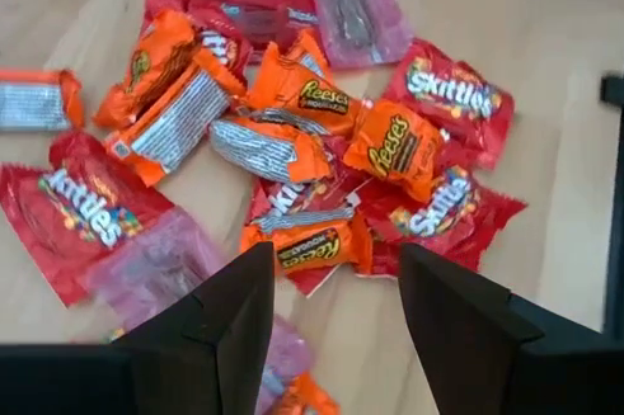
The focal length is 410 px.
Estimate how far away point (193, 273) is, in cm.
21.8
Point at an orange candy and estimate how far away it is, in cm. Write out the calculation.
Location: (397, 142)
Endpoints: (358, 126), (434, 165)
Size in pixels = sqrt((434 - 358)^2 + (165 - 126)^2) = 85 px
Real size: about 4.9 cm
Depth = focal length * real size / size in pixels = 410 * 4.9 / 85 = 23.6 cm
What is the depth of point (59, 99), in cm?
22.5
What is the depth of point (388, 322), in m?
0.230
